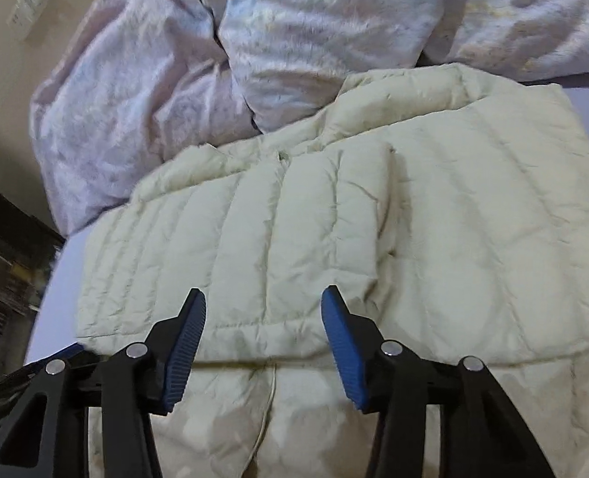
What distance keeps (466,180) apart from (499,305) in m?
0.084

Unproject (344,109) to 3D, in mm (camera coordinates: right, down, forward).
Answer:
(48, -118, 243)

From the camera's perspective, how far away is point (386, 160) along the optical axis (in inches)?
6.73

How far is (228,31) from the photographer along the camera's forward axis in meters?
0.258

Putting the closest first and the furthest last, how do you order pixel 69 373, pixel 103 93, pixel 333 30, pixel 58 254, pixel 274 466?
1. pixel 69 373
2. pixel 274 466
3. pixel 333 30
4. pixel 103 93
5. pixel 58 254

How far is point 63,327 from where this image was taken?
0.356m

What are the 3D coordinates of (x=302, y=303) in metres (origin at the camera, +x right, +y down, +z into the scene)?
(0.005, 0.034, 0.150)

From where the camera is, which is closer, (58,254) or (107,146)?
(107,146)

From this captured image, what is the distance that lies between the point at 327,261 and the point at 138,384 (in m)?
0.112

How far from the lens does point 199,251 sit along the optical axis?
20.9 centimetres

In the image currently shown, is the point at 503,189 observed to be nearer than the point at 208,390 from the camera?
Yes

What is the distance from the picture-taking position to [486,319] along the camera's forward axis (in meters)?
0.123

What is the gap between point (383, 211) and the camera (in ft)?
0.517

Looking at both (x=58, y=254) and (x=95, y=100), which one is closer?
(x=95, y=100)

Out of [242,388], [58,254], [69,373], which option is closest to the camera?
[69,373]

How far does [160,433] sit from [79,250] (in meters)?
0.498

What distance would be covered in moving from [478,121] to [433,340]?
159 millimetres

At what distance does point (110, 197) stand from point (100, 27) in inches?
12.01

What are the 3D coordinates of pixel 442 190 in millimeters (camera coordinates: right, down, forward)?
(101, -31, 174)

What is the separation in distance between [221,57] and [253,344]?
1.117ft

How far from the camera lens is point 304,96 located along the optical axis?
27.8 centimetres

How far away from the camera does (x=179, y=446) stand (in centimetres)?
16.3

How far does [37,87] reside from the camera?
37.7 cm
